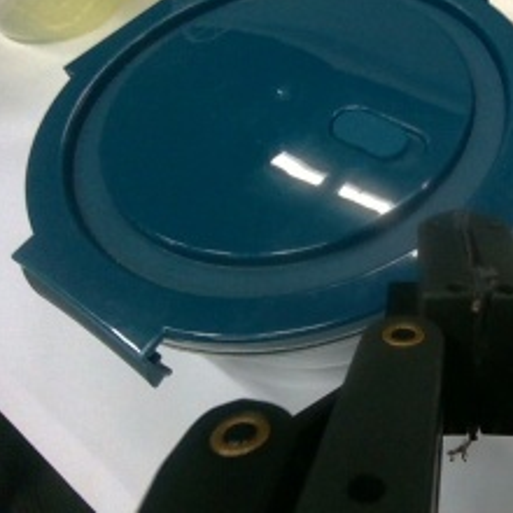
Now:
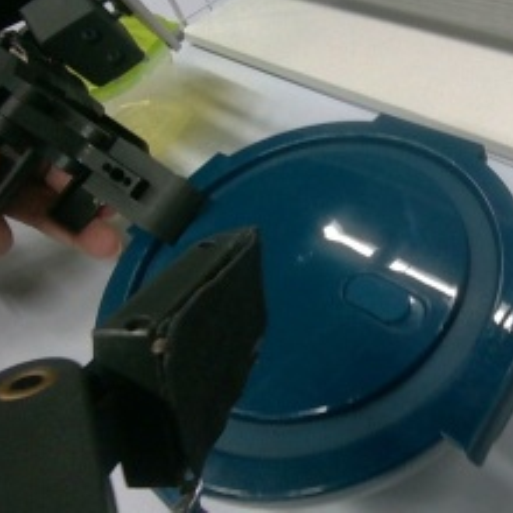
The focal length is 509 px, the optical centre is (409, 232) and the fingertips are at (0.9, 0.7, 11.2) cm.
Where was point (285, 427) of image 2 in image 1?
[261, 268]
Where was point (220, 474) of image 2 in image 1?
[190, 317]
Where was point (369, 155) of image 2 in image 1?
out of view
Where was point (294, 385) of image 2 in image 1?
[277, 224]
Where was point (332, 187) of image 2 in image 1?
[312, 23]
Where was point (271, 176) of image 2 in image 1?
[242, 14]
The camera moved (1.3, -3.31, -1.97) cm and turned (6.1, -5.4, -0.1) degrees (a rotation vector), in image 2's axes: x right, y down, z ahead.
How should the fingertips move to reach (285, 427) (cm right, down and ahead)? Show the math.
Same point in image 1: (261, 268)
Lens distortion: small
Corrected for the turn = (261, 268) rotated by (-6.1, 5.4, 0.1) degrees = (310, 321)
Disparity in y = 321 - 427 = -106 px
Pixels from centre = 321 - 232 = 89 px
Depth = (focal length * move down - pixels from centre * move ahead) / disparity = (509 * (-3.31) - 89 * (-1.97)) / (-106) = (-1684.79 - (-175.33)) / (-106) = -1509.46 / (-106) = 14.2 cm
Right of the camera = (x - centre x) * depth / focal length = (285 - 409) * 14.2 / 509 = -3.5 cm
Down from the camera = (y - centre y) * depth / focal length = (427 - 232) * 14.2 / 509 = 5.4 cm
From the fingertips = (right, down, depth) - fingertips = (-3.5, 5.4, 14.2) - (0.9, 0.7, 11.2) = (-4.4, 4.7, 3.0) cm
If I closed now, would that point be between the fingertips? no
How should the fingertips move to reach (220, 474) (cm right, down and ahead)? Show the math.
Same point in image 1: (190, 317)
Lens distortion: small
Corrected for the turn = (190, 317) rotated by (-6.1, 5.4, 0.1) degrees = (240, 370)
Disparity in y = 370 - 474 = -104 px
Pixels from centre = 370 - 232 = 138 px
Depth = (focal length * move down - pixels from centre * move ahead) / disparity = (509 * (-3.31) - 138 * (-1.97)) / (-104) = (-1684.79 - (-271.86)) / (-104) = -1412.93 / (-104) = 13.6 cm
Right of the camera = (x - centre x) * depth / focal length = (220 - 409) * 13.6 / 509 = -5.0 cm
Down from the camera = (y - centre y) * depth / focal length = (474 - 232) * 13.6 / 509 = 6.5 cm
From the fingertips = (right, down, depth) - fingertips = (-5.0, 6.5, 13.6) - (0.9, 0.7, 11.2) = (-5.9, 5.8, 2.4) cm
If I closed now, would that point be between the fingertips? no
